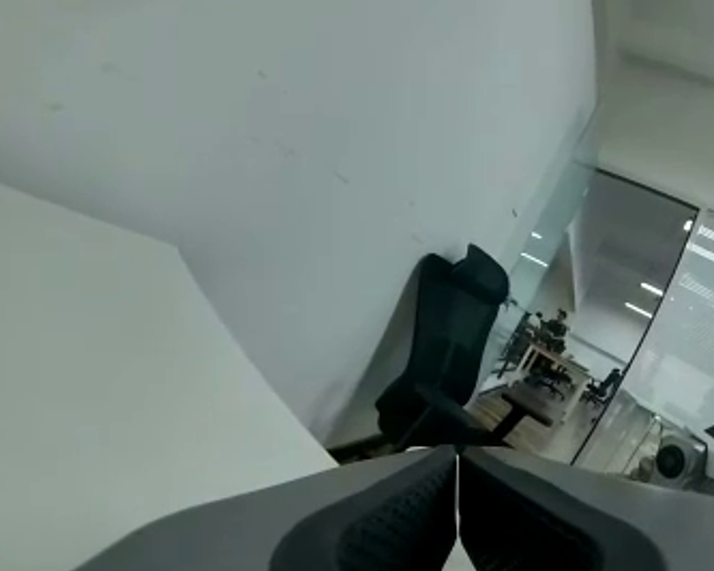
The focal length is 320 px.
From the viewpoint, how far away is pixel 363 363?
1.153 m

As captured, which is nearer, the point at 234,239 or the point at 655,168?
the point at 234,239

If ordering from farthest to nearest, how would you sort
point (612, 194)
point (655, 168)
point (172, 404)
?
point (612, 194) → point (655, 168) → point (172, 404)

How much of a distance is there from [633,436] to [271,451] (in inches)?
100.64

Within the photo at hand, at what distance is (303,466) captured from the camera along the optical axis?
234 millimetres

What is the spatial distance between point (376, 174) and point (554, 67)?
105.8 cm

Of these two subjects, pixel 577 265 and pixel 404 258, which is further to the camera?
pixel 577 265

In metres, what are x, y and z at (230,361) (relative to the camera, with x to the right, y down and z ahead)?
(-0.124, 0.072, 0.316)

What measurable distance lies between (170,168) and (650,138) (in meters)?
2.907

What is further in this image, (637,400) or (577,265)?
(577,265)

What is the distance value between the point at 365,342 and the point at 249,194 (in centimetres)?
64.4

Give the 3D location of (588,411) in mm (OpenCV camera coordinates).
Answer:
(1801, 1045, 2046)

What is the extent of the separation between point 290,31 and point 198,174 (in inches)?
11.49

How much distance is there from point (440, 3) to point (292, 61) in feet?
1.383

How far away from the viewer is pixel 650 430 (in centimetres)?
152.1

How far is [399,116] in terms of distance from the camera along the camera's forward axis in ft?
2.457

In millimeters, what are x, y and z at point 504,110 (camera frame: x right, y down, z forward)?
(501, -648, 1002)

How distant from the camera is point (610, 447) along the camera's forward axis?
168.2 cm

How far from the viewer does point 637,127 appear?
174.4cm

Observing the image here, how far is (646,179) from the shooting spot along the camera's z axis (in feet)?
5.580

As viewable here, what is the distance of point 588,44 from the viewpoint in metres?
1.153

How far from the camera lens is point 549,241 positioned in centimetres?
193.8

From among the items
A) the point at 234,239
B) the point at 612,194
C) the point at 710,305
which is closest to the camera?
the point at 234,239
